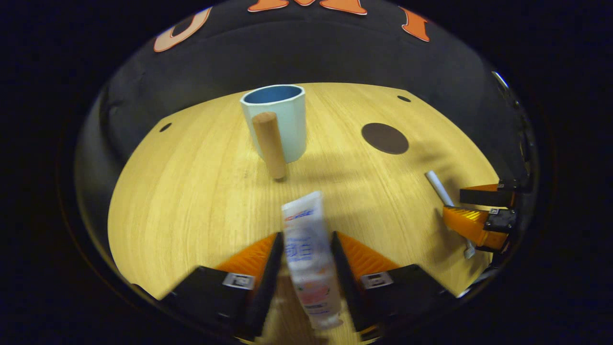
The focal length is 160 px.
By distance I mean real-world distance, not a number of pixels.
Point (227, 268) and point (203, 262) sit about thirteen centimetres from each other.
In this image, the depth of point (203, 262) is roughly fourteen centimetres.
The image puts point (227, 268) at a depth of seven centimetres.
